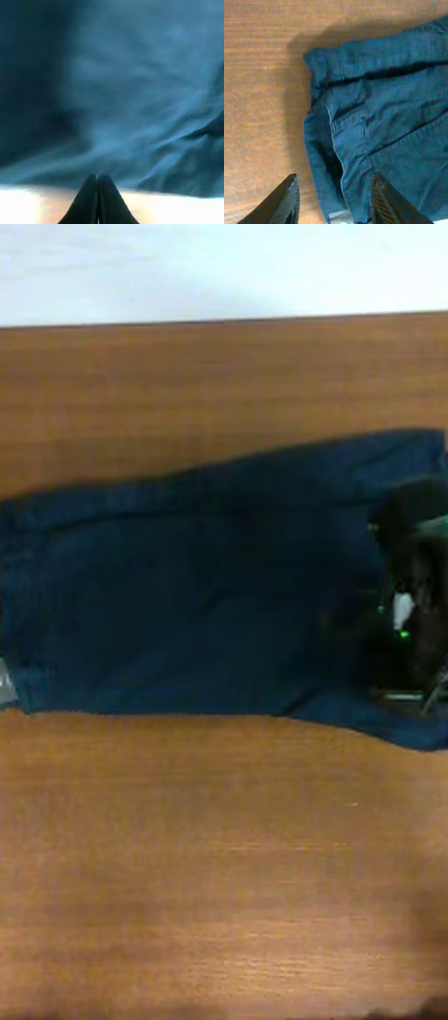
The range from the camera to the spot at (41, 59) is 0.10 m.
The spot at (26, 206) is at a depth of 0.16 m.
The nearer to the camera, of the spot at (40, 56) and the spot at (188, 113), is the spot at (40, 56).
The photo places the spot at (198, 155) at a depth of 0.14 m.
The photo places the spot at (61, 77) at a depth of 0.11 m.
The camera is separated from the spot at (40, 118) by 0.12 m.
